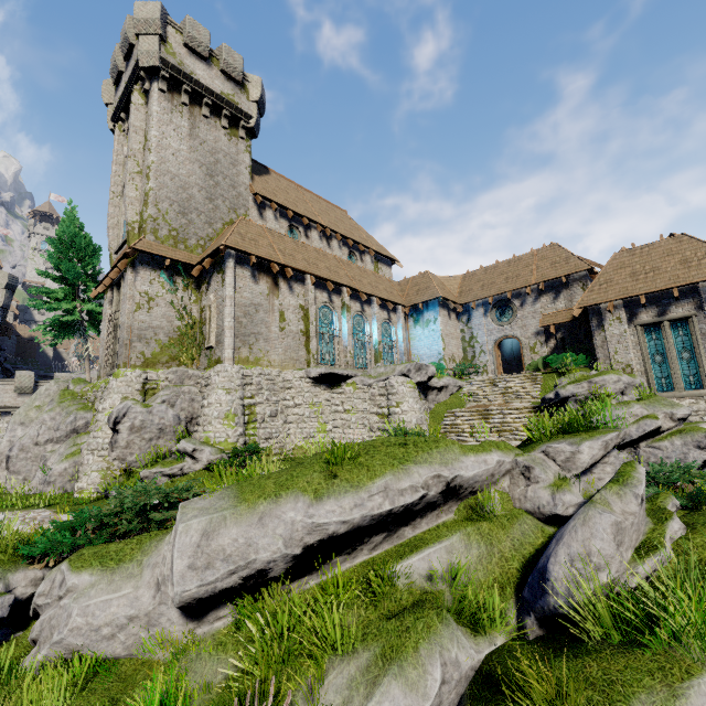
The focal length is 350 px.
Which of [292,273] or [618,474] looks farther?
[292,273]

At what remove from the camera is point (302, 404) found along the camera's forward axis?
17844mm

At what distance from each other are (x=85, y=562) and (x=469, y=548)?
710 centimetres

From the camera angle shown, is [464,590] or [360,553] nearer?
[464,590]

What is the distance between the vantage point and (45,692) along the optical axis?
16.7 ft

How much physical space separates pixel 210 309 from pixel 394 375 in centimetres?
988

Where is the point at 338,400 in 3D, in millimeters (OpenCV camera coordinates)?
(-774, 2494, 18344)

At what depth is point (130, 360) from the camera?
1628cm

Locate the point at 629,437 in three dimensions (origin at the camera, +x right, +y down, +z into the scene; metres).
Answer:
(9.41, 2.87, 12.02)

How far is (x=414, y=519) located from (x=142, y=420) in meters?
11.8

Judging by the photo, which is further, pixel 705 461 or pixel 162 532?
pixel 705 461

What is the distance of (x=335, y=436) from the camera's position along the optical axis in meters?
17.7

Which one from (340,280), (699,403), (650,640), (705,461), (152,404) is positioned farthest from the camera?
(340,280)

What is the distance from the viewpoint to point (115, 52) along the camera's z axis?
21438mm

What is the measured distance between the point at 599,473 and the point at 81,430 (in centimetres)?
2058

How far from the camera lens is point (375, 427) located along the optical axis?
684 inches

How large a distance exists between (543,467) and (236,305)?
14.6 m

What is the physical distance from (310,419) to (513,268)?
19.1m

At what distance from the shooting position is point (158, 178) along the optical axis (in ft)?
60.7

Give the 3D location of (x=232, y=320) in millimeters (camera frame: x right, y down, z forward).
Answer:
(-5716, -1540, 16703)

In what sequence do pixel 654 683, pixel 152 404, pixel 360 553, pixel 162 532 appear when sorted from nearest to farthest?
pixel 654 683 < pixel 360 553 < pixel 162 532 < pixel 152 404

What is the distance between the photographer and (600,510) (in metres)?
4.93

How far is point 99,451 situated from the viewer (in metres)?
13.8
